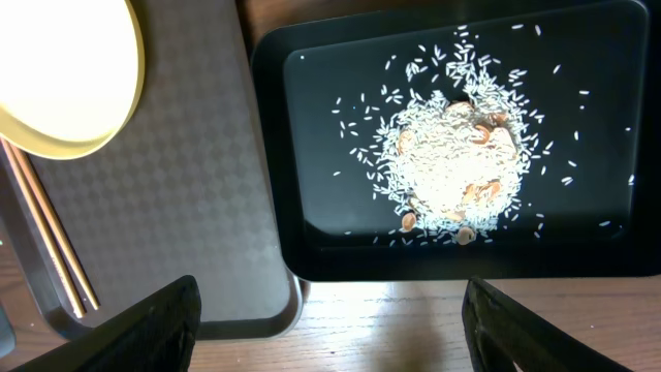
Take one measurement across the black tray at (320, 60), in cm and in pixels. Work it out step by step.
Actual span ≈ 27.1 cm
Edge pixels: (266, 143), (653, 136)
Span in pixels = sqrt((653 - 266)^2 + (143 - 136)^2) = 387 px
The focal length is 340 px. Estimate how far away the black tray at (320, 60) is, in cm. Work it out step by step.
Distance = focal length * actual span / span in pixels = 340 * 27.1 / 387 = 23.8 cm
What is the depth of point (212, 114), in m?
0.284
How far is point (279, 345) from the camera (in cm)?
33.5
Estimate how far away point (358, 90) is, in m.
0.257
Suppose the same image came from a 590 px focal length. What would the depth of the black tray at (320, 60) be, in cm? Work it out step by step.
Distance = focal length * actual span / span in pixels = 590 * 27.1 / 387 = 41.3 cm
